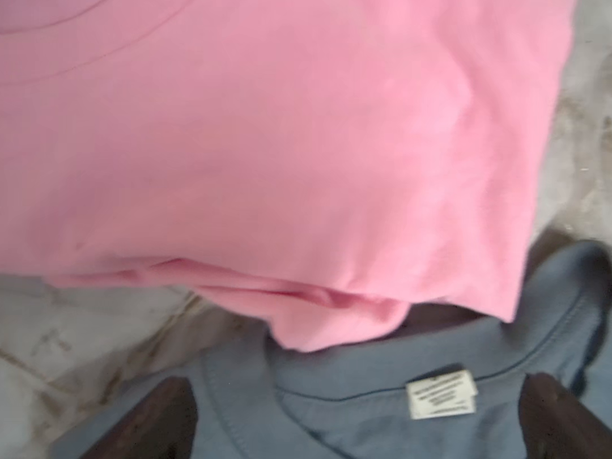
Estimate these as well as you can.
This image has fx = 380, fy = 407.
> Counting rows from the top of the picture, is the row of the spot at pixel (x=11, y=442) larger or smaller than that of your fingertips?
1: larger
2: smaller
1: larger
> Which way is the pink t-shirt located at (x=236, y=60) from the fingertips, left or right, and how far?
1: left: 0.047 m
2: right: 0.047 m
1: left: 0.047 m
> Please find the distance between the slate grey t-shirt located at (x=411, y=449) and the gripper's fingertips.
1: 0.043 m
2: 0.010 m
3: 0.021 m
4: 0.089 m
4: 0.089 m
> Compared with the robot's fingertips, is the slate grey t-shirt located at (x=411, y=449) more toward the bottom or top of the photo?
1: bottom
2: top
1: bottom
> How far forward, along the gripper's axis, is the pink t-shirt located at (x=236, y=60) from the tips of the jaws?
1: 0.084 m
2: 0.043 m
1: 0.084 m
